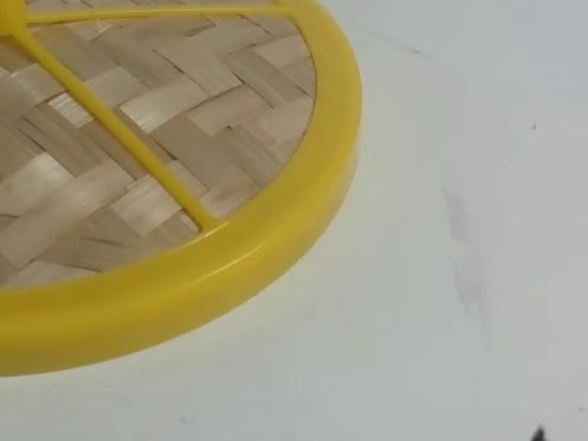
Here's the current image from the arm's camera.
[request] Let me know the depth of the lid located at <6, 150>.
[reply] 30.7 centimeters
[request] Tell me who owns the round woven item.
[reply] Can't tell from the photo.
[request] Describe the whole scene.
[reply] A round item with a woven, straw-coloured surface and a glossy yellow rim and spokes is partly in view at the upper left. It rests on a plain whitish surface with a few faint smudges and specks. A small dark shape shows at the bottom right edge.
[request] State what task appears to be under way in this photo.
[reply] The camera seems to be near a round woven item, perhaps to handle it, but the exact task isn't clear.
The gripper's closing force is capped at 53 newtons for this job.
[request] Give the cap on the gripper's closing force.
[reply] 53 newtons
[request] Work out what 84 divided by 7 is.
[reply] 84 divided by 7 is 12.
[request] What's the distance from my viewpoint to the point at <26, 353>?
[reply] 27.8 centimeters
